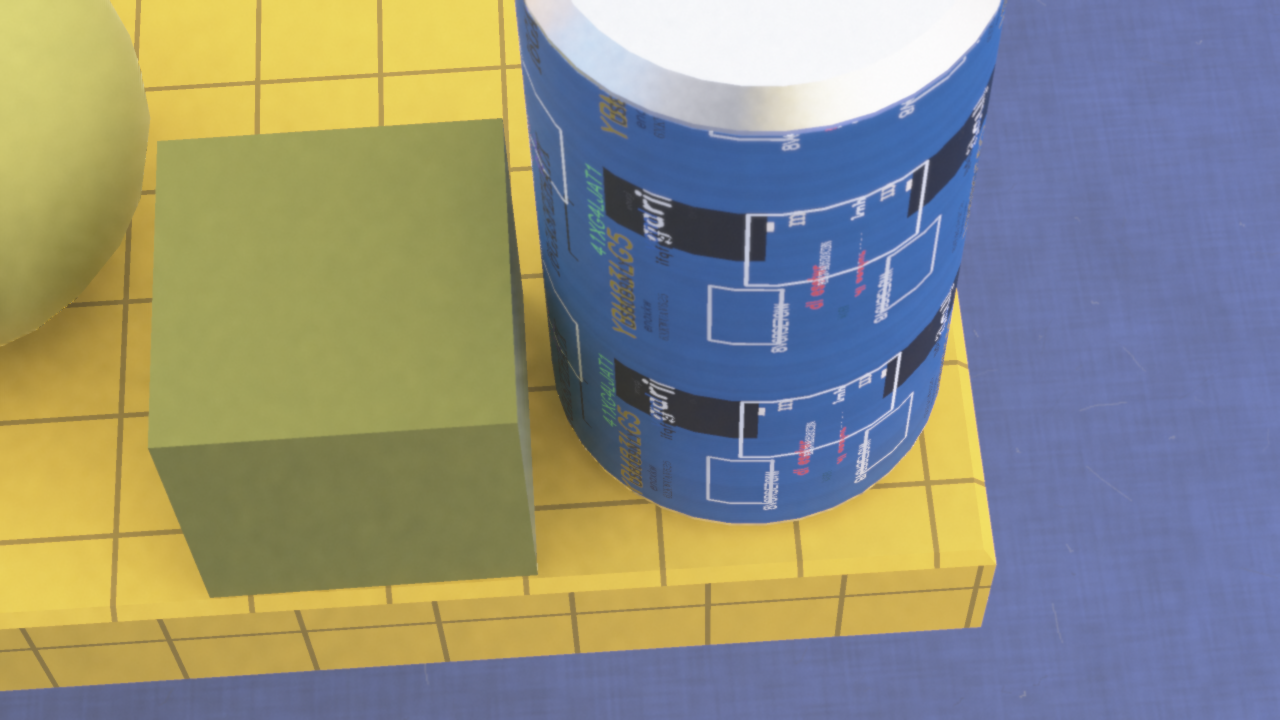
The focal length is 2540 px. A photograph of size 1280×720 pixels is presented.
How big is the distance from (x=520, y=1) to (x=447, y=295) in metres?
0.063

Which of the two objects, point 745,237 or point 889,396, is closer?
point 745,237

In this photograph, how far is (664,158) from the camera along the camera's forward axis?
0.325 metres

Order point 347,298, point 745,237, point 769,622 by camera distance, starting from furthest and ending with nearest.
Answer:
point 769,622 > point 347,298 > point 745,237

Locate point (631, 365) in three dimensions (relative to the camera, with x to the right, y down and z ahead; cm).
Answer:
(-0.1, 0.1, 37.9)

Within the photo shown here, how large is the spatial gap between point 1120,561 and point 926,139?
0.820 meters

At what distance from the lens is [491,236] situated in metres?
0.384

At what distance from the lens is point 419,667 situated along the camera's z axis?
1.104 meters

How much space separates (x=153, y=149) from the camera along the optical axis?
1.502 feet

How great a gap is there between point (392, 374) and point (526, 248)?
0.078m

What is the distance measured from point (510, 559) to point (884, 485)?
64mm

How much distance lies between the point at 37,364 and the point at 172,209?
0.063 meters

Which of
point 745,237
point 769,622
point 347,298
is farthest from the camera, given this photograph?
point 769,622

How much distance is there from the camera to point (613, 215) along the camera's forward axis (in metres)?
0.344

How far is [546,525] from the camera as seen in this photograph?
42.0 cm

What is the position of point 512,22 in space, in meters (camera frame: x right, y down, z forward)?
(-0.024, -0.062, 0.470)

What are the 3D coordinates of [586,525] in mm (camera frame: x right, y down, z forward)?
(-9, 27, 420)

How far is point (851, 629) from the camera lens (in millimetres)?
437

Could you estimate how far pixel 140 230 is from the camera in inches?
17.69

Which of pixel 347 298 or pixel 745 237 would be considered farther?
pixel 347 298

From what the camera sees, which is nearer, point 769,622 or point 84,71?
point 84,71

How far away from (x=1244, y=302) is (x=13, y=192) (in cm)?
88.1

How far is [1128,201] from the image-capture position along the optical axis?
47.77 inches
